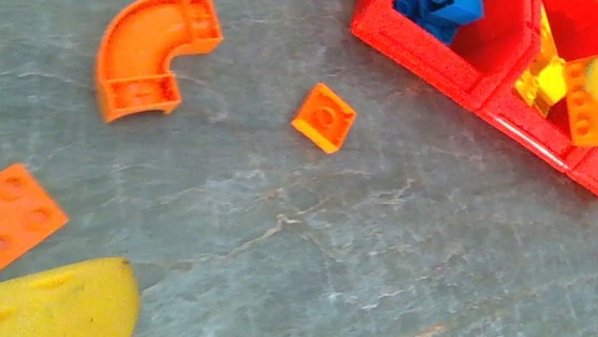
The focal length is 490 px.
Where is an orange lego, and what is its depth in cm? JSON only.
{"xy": [165, 26], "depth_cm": 25.6}
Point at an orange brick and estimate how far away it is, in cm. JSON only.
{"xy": [16, 215], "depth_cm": 19.1}
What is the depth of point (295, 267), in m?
0.269
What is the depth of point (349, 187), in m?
0.311
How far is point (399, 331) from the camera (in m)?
0.297
